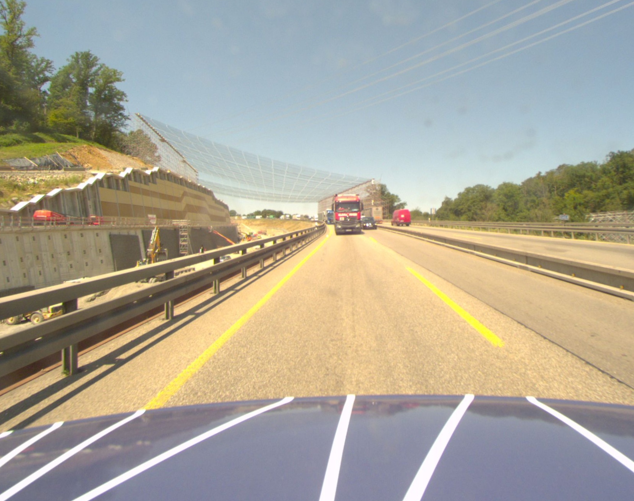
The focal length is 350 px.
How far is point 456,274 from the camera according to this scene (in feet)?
31.3

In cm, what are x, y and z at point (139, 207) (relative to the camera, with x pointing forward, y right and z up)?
(7308, -3440, 889)

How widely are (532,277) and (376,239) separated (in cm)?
1654

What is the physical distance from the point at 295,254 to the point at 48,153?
73.2m

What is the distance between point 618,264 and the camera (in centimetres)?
989

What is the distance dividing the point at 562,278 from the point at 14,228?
48188mm

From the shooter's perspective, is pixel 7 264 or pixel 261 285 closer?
pixel 261 285

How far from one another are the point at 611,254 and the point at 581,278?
286 inches

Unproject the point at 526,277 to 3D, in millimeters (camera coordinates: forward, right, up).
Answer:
(8764, 5590, -699)

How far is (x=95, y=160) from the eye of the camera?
80134 mm

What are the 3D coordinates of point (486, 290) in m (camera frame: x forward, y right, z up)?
(7.46, 3.79, -0.87)

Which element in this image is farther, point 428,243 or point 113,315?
point 428,243

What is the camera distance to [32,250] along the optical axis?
42.4 meters

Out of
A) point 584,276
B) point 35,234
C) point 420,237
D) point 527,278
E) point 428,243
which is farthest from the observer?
point 35,234

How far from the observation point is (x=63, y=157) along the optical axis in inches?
2782

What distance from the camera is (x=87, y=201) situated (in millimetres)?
57861

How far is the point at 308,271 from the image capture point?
11537mm

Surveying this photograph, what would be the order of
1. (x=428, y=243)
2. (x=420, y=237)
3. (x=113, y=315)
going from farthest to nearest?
(x=420, y=237)
(x=428, y=243)
(x=113, y=315)

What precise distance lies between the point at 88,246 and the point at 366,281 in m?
53.0

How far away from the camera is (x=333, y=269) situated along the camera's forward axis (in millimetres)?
11619

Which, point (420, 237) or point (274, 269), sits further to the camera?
point (420, 237)

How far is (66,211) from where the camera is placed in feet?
175

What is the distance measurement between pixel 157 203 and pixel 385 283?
83.4m
